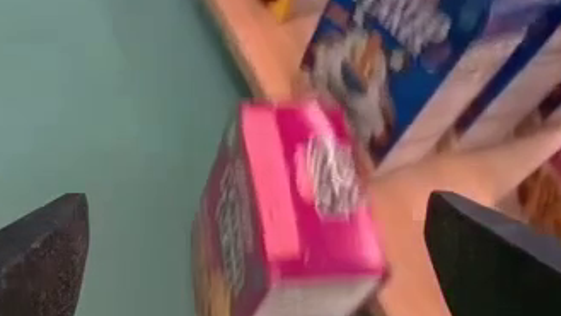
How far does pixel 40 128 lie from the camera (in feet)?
1.119

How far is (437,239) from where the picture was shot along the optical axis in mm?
107

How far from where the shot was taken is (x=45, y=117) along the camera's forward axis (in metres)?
0.347

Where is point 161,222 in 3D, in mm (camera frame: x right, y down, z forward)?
(-71, 38, 323)

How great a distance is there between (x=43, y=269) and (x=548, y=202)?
0.881 ft

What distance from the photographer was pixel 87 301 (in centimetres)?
28.6

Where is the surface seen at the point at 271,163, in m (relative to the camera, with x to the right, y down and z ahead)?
(-0.004, 0.002, 0.210)

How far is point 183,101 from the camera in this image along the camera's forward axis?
38.3cm

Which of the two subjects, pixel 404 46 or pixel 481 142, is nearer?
pixel 404 46

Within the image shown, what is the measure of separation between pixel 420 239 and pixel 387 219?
0.064 feet

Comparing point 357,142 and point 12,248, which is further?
point 357,142

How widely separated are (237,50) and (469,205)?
0.275m

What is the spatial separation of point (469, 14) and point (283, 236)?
0.366 ft

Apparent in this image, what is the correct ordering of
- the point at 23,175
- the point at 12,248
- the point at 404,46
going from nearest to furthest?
the point at 12,248 < the point at 404,46 < the point at 23,175

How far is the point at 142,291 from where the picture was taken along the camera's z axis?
0.972ft

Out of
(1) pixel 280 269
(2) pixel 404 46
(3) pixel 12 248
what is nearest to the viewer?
(3) pixel 12 248

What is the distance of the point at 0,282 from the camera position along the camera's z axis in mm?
68

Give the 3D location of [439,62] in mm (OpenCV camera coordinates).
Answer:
(65, -40, 236)

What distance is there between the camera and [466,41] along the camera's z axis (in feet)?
0.733

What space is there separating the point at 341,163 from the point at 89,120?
20.6 centimetres

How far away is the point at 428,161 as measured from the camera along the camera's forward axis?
0.339 meters

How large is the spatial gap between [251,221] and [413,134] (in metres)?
0.107

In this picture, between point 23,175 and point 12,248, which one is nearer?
point 12,248
